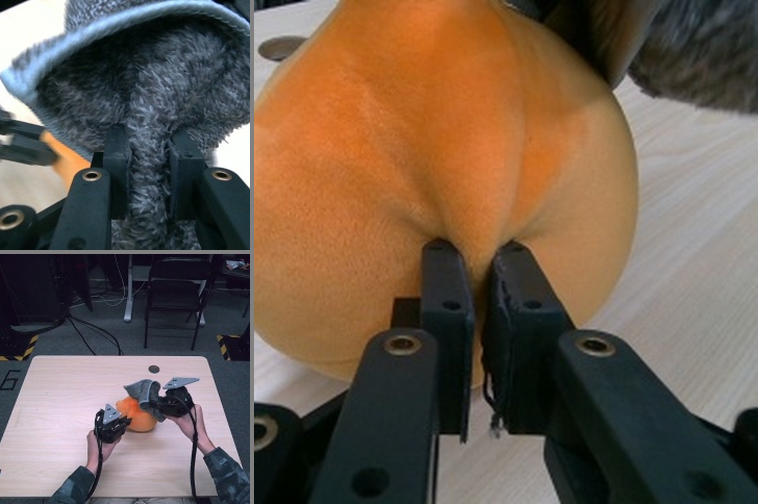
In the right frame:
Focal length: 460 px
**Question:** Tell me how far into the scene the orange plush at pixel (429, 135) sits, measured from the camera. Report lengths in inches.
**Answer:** 3.9 inches.

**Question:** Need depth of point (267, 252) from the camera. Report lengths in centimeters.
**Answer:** 9.8 centimeters.

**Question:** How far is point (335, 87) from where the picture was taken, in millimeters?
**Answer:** 92 millimeters.

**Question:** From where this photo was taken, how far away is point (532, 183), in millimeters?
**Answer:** 104 millimeters.

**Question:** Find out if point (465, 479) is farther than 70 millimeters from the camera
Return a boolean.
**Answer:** True

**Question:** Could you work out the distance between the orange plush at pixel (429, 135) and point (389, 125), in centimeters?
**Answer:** 1.0 centimeters.

